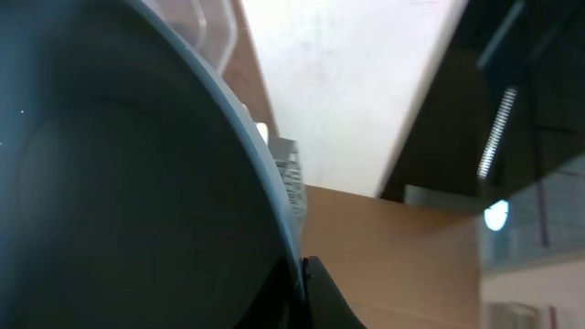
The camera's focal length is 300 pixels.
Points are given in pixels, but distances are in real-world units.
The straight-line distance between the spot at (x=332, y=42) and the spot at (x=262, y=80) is 221 mm.
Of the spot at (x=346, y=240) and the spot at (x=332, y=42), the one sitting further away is the spot at (x=346, y=240).
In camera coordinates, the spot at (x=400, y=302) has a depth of 1099 mm.
